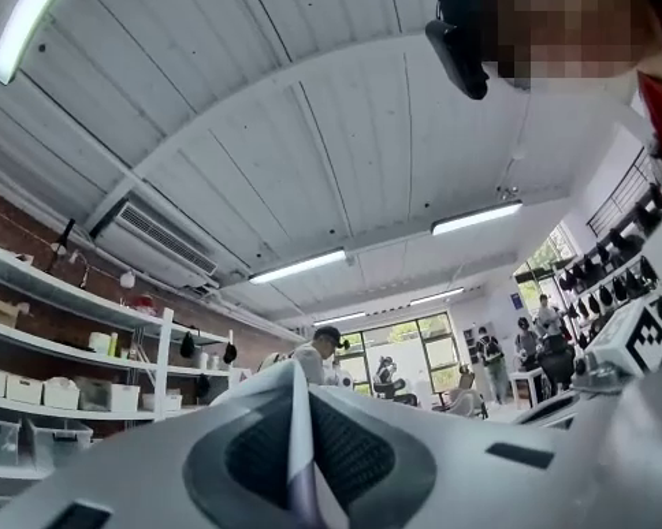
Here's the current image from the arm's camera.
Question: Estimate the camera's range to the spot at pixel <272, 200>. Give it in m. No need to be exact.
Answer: I'd estimate 1.9 m.

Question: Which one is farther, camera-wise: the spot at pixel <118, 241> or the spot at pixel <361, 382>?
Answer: The spot at pixel <361, 382> is the more distant one.

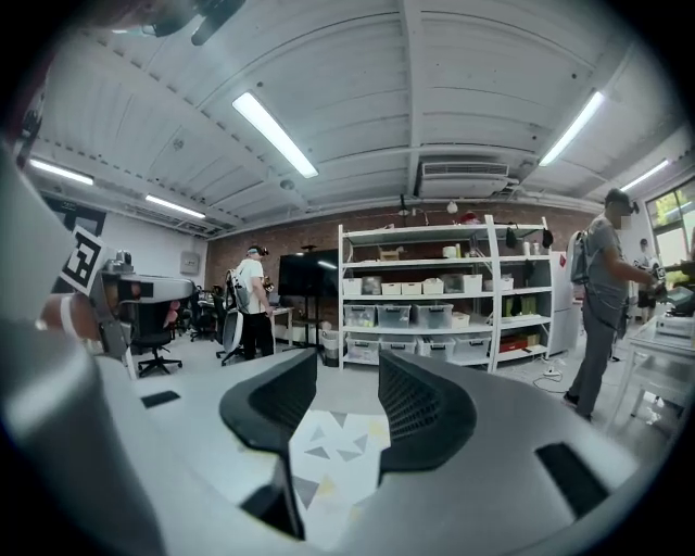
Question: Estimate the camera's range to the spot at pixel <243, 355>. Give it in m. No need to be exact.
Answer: I'd estimate 2.1 m.

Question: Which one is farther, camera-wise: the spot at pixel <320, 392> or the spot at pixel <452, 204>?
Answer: The spot at pixel <452, 204> is the more distant one.

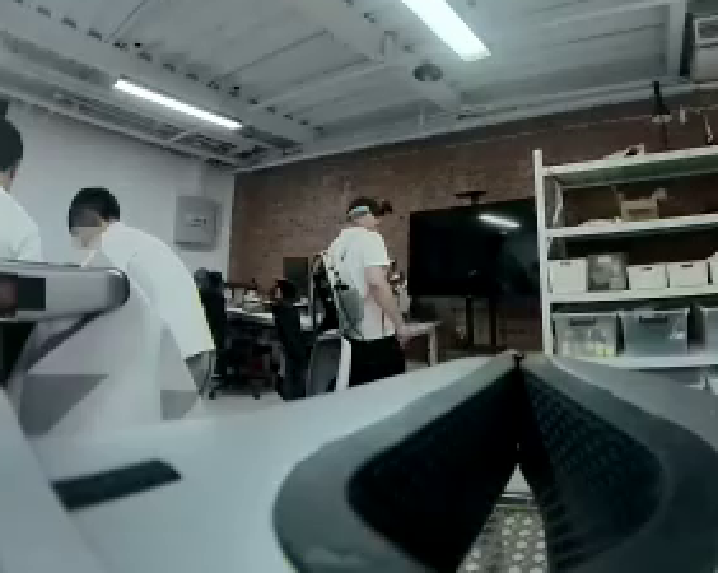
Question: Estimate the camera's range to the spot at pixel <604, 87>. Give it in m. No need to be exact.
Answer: I'd estimate 2.2 m.

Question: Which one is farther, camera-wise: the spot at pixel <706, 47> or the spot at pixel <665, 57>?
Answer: The spot at pixel <665, 57> is the more distant one.

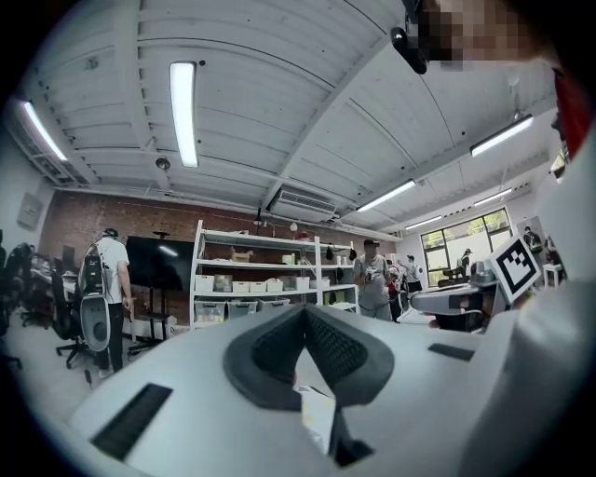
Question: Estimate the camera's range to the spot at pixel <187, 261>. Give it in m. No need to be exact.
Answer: I'd estimate 1.6 m.

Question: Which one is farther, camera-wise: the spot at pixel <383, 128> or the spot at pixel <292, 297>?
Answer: The spot at pixel <292, 297> is the more distant one.

